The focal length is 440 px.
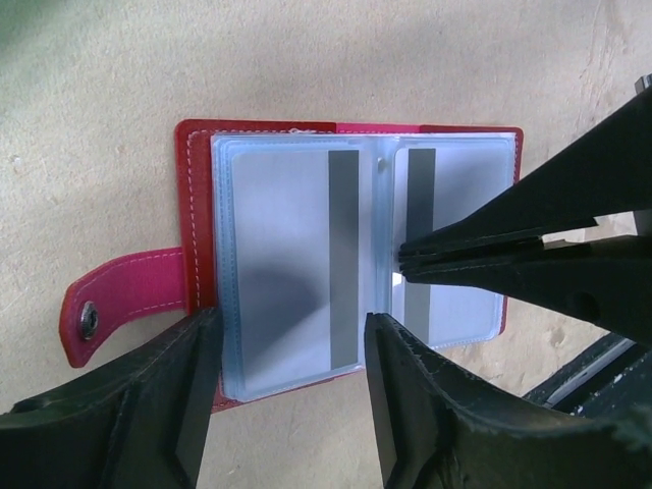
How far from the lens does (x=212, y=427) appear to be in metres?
0.165

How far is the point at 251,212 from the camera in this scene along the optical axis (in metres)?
0.146

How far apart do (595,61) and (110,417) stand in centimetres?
27.8

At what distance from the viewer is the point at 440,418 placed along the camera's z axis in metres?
0.068

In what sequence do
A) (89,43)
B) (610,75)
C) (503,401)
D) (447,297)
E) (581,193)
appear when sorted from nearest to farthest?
(503,401) < (581,193) < (89,43) < (447,297) < (610,75)

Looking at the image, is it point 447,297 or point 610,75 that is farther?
point 610,75

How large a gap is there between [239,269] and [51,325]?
0.198 ft

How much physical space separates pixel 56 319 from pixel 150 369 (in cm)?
6.4

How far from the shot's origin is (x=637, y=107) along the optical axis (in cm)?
7.8

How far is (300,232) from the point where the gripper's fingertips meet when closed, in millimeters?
31

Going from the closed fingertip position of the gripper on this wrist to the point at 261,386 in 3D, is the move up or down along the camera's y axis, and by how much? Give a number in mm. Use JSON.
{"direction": "down", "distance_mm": 27}

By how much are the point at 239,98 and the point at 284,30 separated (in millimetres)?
29

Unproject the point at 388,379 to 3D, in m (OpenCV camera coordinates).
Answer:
(0.016, 0.034, 0.110)

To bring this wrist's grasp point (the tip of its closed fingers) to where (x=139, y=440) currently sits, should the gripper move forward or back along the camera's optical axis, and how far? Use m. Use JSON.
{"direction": "back", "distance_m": 0.071}

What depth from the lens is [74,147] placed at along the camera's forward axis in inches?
5.00

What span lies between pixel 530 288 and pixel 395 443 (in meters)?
0.055

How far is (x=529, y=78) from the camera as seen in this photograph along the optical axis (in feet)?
0.707

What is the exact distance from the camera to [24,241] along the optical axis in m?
0.125

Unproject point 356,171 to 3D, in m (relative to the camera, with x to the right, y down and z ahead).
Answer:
(0.011, -0.027, 0.162)

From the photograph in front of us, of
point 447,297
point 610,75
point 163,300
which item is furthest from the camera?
point 610,75

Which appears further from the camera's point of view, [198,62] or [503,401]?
[198,62]

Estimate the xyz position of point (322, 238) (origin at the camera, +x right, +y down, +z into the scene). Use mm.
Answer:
(-1, -2, 162)

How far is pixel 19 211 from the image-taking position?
4.84 inches

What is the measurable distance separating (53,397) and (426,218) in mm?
145

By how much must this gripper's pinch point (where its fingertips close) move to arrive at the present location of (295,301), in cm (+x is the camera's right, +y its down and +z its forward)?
(0.0, -0.5, 1.4)

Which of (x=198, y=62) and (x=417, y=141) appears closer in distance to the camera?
(x=198, y=62)

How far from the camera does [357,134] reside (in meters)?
0.165
